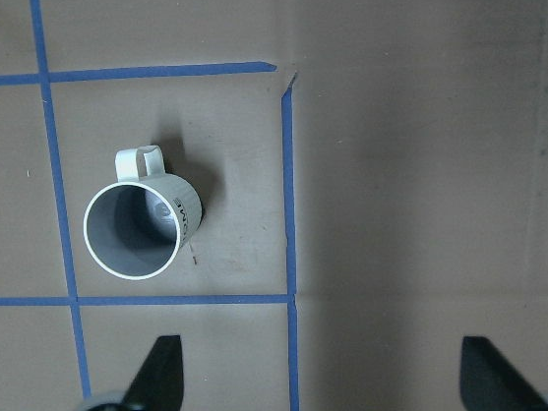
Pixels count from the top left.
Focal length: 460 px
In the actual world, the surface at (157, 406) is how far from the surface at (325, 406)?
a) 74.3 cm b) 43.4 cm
b
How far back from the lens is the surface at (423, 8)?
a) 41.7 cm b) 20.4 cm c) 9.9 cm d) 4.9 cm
a
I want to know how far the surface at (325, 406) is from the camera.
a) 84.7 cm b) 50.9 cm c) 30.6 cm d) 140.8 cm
b
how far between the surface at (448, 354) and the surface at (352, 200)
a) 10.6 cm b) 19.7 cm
b
